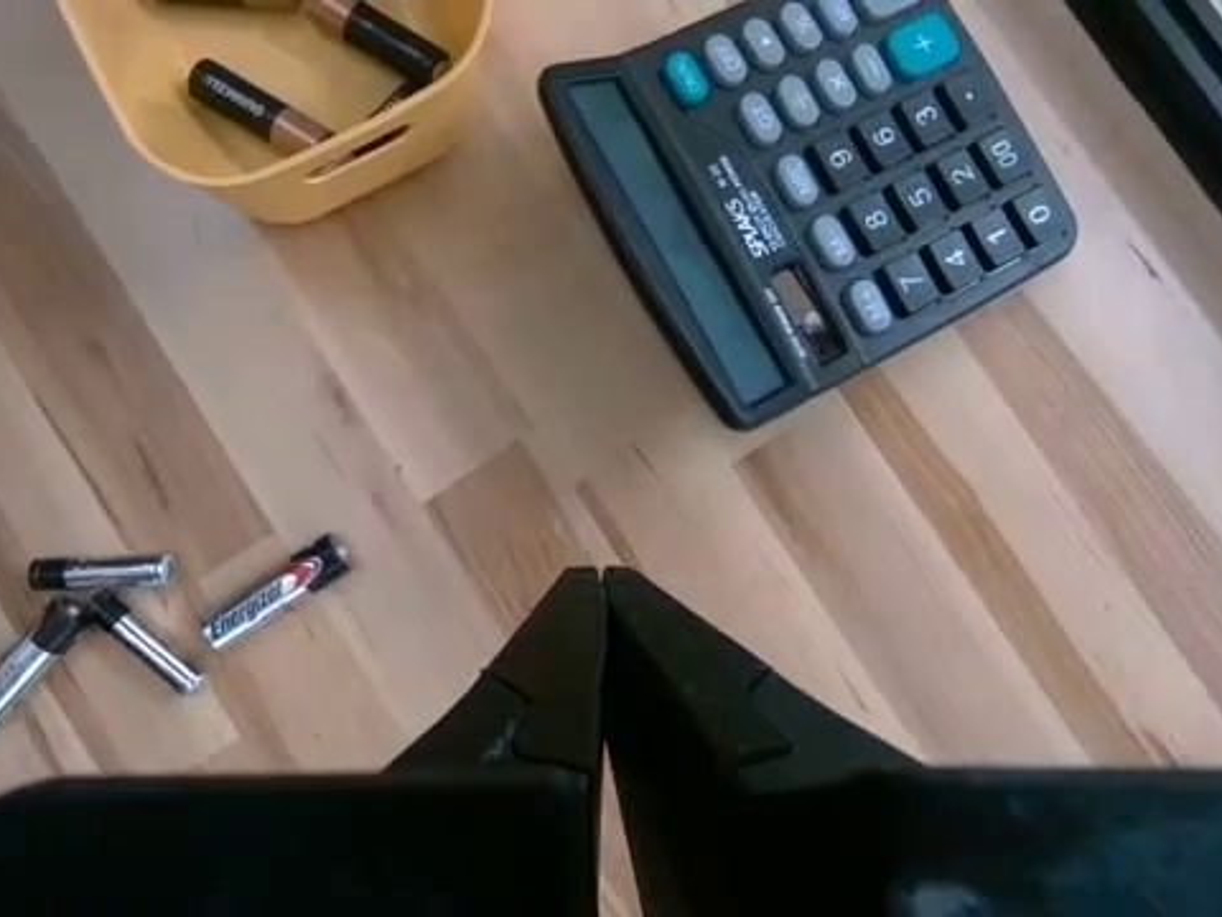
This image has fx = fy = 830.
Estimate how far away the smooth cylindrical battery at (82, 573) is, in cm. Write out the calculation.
Real size ~ 4.5 cm
Endpoints: (29, 575), (174, 571)
Apparent size = sqrt((174 - 29)**2 + (575 - 571)**2) = 145 px
Distance from the camera = focal length * real size / apparent size = 830 * 4.5 / 145 = 25.8 cm
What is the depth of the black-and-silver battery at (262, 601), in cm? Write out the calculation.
Real size ~ 5.0 cm
Endpoints: (205, 638), (344, 549)
Apparent size = sqrt((344 - 205)**2 + (638 - 549)**2) = 165 px
Distance from the camera = focal length * real size / apparent size = 830 * 5.0 / 165 = 25.2 cm
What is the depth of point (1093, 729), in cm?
26.3
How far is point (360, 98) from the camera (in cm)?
27.5
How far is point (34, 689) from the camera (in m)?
0.26
